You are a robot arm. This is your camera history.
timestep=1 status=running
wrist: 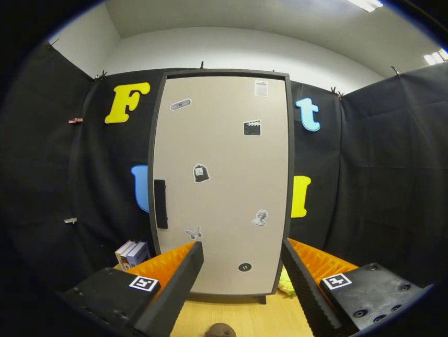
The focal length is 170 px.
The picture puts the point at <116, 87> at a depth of 33.7 inches.
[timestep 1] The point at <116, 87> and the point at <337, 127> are 61.2 inches apart.
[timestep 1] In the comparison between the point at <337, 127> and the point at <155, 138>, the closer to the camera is the point at <155, 138>.
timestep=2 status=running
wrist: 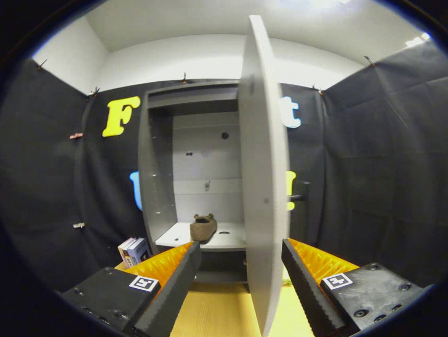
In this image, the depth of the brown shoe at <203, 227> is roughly 22.4 inches.
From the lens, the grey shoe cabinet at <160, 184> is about 26.1 inches away.
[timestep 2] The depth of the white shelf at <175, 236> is 23.4 inches.
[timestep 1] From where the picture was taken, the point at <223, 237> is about 16.6 inches away.
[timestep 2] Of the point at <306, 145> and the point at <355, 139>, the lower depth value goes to the point at <355, 139>.
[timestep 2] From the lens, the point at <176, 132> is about 32.2 inches away.
